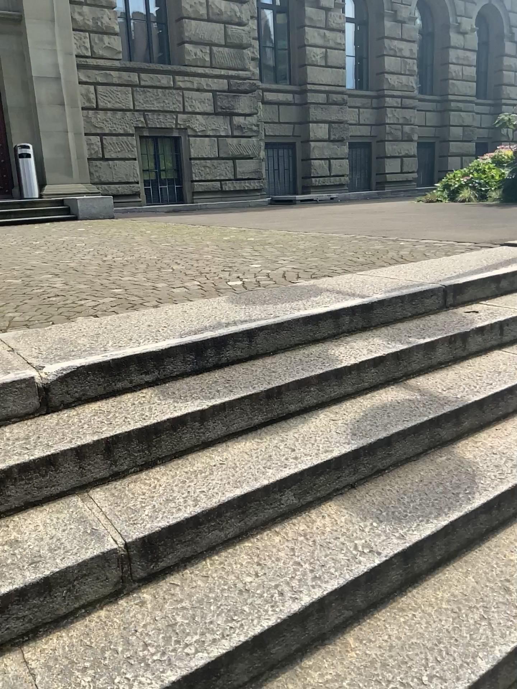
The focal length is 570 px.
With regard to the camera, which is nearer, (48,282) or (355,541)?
(355,541)

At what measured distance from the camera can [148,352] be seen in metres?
2.16

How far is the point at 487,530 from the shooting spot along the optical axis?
71.0 inches

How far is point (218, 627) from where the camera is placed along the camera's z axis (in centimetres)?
141

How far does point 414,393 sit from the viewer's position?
238 centimetres

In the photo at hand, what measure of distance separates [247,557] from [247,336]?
3.25 ft

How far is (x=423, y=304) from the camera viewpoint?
9.88ft

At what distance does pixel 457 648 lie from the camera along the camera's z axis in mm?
1487

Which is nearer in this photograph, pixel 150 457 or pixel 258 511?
pixel 258 511

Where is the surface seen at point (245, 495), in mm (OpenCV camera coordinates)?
(-37, 471, 1702)

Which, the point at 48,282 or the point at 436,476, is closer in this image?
the point at 436,476

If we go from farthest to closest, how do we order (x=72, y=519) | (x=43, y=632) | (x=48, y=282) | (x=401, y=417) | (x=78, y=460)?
(x=48, y=282) > (x=401, y=417) > (x=78, y=460) > (x=72, y=519) > (x=43, y=632)

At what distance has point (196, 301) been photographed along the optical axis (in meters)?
2.98

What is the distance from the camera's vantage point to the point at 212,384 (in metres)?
2.16

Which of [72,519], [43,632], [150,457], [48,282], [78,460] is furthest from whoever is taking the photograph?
[48,282]

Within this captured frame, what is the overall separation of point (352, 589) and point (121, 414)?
0.92m

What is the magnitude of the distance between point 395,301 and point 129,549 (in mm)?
1952

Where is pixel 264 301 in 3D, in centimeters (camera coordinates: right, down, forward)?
(3, -18, 288)

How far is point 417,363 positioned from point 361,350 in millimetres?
268

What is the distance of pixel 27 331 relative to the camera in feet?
8.38

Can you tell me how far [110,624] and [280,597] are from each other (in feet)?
1.42

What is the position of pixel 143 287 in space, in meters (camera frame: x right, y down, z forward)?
(-0.69, -0.29, 3.44)

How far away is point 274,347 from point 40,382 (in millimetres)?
973
